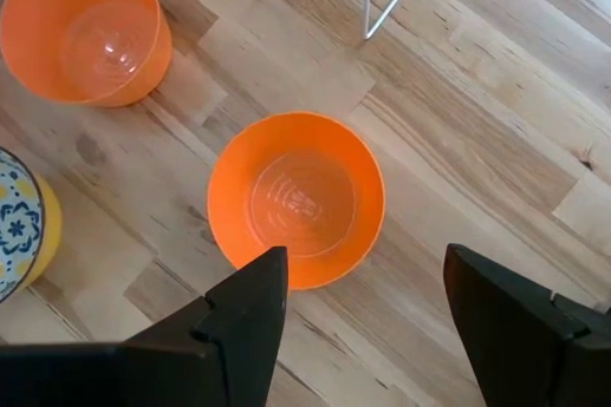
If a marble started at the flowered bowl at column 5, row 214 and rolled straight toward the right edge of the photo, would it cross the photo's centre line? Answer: yes
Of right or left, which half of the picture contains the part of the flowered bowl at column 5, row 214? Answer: left
